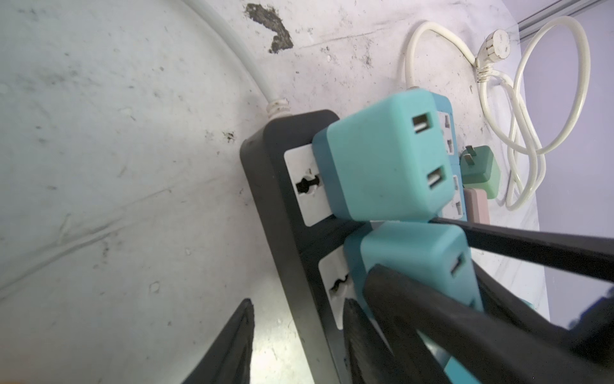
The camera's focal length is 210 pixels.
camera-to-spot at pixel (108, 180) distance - 8.7 centimeters
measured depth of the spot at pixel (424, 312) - 6.4 centimeters
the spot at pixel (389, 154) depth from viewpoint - 7.1 centimeters
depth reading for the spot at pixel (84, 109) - 8.5 centimeters
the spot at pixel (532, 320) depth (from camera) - 9.2 centimeters
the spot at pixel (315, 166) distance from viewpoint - 10.4 centimeters
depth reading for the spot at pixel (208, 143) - 10.8 centimeters
